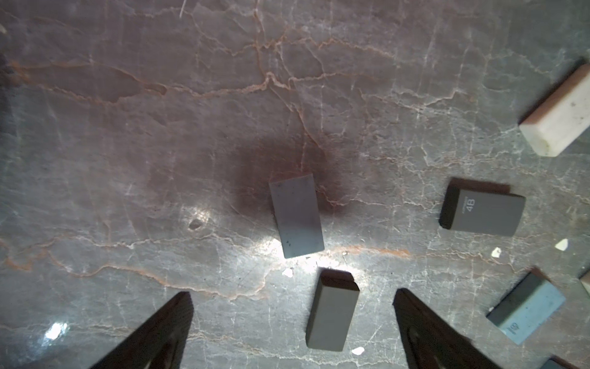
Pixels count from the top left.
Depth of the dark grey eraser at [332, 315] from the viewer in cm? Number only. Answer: 13.2
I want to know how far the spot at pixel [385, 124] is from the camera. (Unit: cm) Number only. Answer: 12.0
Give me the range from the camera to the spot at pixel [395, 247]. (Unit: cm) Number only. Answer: 13.6
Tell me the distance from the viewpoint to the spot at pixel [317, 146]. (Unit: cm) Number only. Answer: 12.0
